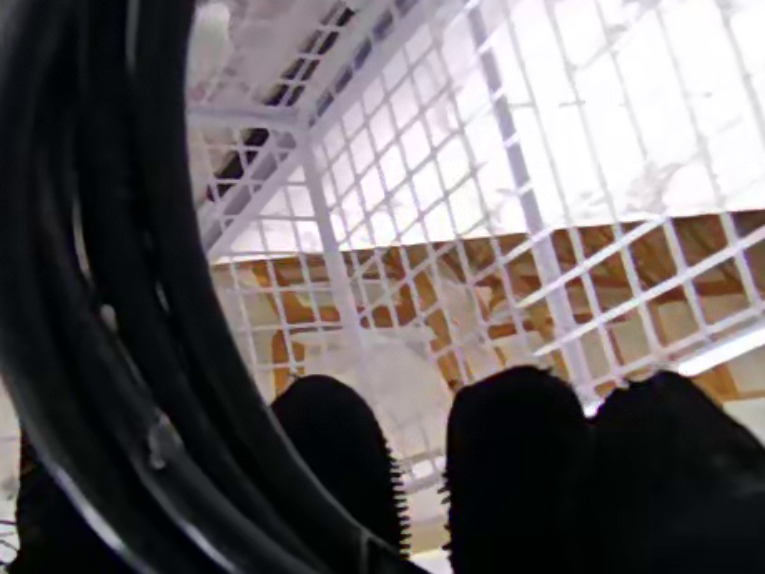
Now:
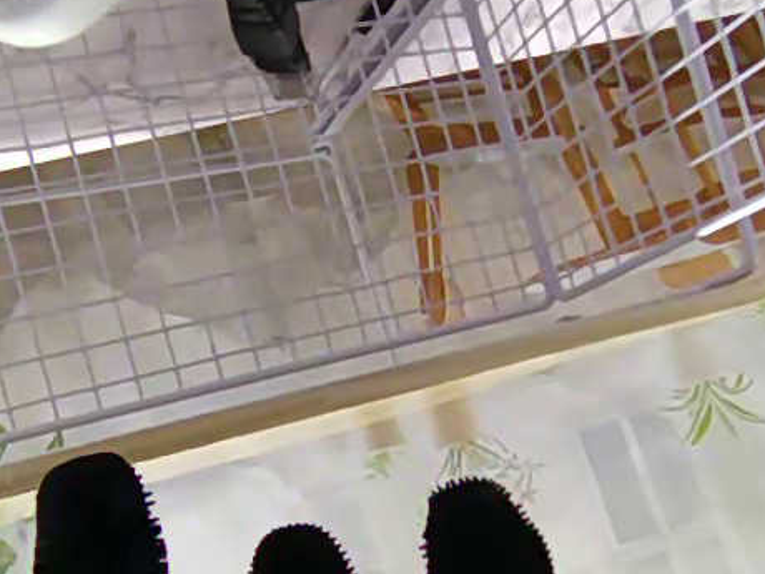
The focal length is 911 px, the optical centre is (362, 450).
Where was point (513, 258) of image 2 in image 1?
hidden
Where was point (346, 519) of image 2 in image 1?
out of view
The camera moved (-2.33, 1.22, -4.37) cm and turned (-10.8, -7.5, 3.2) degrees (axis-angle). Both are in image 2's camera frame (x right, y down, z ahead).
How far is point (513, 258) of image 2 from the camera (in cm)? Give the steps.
In image 1: hidden, so can't triangulate
Depth by eye ≈ 74.0 cm
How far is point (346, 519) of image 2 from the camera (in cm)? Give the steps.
In image 1: out of view, so can't triangulate
Depth by eye ≈ 68.1 cm
